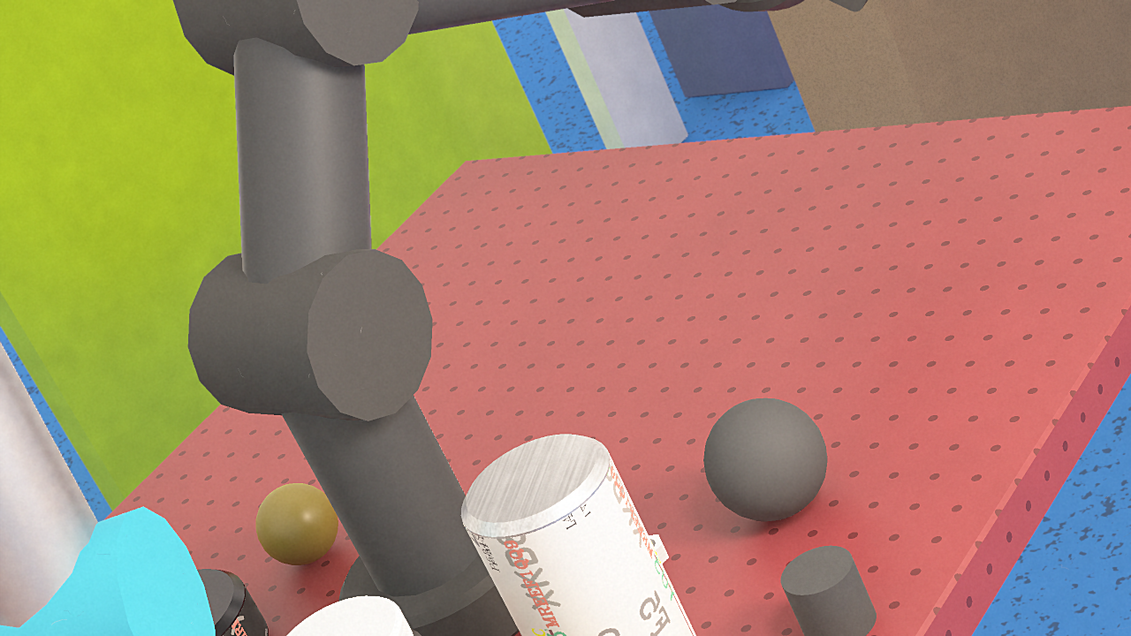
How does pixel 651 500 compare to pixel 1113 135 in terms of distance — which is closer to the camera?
pixel 651 500

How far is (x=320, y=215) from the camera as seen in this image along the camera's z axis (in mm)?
1011

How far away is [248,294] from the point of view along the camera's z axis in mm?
1020

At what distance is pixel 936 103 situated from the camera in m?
2.363

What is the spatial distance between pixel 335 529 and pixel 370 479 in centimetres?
16.4

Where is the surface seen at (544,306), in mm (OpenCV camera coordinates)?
(-12, -6, 1356)

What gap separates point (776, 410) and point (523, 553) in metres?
0.176

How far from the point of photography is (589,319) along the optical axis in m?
1.320

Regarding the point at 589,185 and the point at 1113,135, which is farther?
the point at 589,185

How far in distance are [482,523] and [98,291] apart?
167.1cm

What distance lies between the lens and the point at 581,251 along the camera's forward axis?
1.400m

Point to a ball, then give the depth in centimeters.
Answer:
[296, 524], 118.6 centimeters

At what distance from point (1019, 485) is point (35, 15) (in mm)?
1684

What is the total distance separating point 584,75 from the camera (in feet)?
9.836

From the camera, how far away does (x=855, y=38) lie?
91.70 inches

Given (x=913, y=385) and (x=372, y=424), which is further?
(x=913, y=385)

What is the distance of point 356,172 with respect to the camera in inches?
40.31

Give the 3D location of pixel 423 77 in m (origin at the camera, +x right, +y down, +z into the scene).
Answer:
(-0.179, -0.305, 2.930)
